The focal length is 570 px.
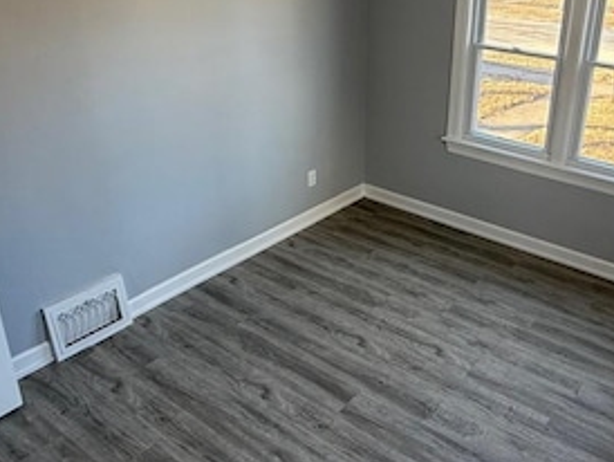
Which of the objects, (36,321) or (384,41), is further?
(384,41)

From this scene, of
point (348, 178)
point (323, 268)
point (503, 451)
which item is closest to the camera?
point (503, 451)

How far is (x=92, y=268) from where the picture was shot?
3.16m

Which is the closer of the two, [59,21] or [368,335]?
[59,21]

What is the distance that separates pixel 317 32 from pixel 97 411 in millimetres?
2395

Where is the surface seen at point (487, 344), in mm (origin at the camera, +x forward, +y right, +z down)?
(2946, 978, 598)

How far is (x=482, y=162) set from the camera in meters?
3.71

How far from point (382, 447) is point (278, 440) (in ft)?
1.41

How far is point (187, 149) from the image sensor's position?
3.31 meters

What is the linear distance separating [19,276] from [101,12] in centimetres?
122

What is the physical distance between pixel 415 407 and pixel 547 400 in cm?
63

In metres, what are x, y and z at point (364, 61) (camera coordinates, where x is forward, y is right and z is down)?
(4.05, 0.44, -1.25)

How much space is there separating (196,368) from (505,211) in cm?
214

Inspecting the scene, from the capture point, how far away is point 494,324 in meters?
3.08

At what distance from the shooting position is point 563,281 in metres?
3.36

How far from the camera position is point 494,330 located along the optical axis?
3.03 metres

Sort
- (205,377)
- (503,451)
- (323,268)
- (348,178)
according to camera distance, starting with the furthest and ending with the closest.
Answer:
(348,178) → (323,268) → (205,377) → (503,451)

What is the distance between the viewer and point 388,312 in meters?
3.25

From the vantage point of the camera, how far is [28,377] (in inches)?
120

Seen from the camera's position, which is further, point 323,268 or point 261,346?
point 323,268

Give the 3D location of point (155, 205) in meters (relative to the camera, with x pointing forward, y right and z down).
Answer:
(3.30, -0.75, -0.16)

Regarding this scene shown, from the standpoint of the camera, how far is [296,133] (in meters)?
3.88

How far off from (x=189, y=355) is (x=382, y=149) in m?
2.06
